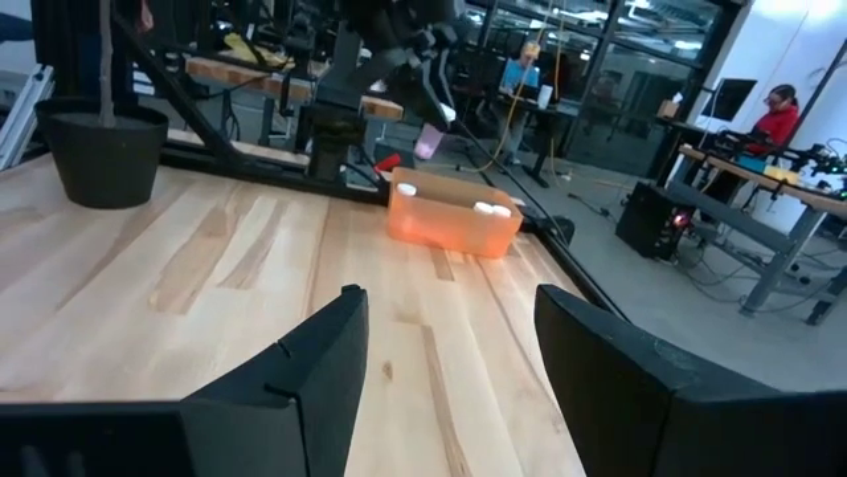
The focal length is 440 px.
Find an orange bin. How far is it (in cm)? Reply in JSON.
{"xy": [433, 217], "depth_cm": 57.1}
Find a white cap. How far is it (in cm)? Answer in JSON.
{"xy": [406, 190], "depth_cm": 57.6}
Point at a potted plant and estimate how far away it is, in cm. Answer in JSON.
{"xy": [107, 137], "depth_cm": 43.2}
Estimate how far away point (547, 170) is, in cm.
488.4
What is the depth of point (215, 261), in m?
0.438
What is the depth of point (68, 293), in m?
0.347
